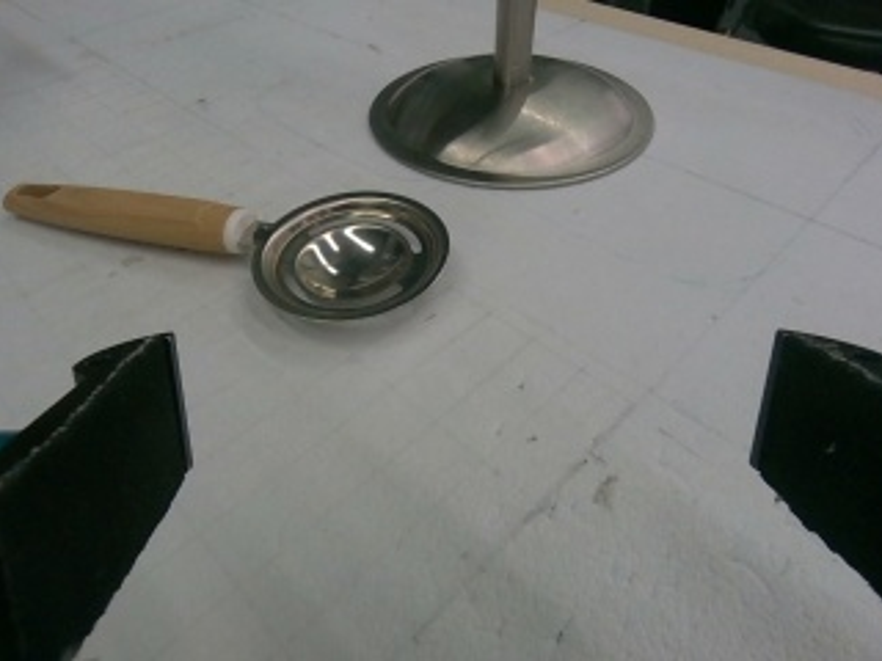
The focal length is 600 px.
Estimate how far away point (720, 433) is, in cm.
17.0
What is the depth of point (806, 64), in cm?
33.4
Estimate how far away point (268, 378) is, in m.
0.19
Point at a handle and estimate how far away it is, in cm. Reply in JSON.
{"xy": [188, 224], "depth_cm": 23.0}
